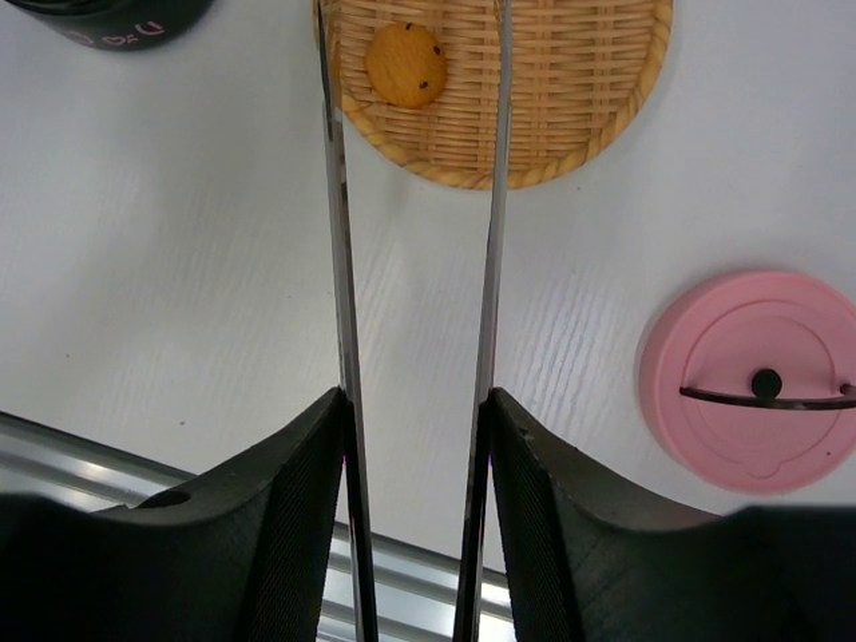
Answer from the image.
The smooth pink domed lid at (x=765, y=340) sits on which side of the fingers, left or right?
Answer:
Right.
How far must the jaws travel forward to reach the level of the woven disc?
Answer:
8 inches.
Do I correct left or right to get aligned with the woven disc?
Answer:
Right.
